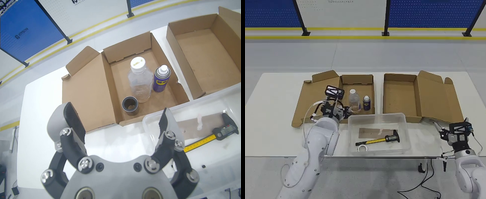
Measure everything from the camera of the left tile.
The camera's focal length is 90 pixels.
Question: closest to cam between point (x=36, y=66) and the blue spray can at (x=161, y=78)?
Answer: the blue spray can at (x=161, y=78)

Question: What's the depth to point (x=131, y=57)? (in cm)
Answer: 41.2 cm

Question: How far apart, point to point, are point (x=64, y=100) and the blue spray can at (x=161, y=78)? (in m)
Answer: 0.428 m

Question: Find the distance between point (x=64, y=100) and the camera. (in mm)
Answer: 434 mm

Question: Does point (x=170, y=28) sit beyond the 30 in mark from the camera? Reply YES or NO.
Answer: NO

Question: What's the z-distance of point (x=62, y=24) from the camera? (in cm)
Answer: 176.9 cm

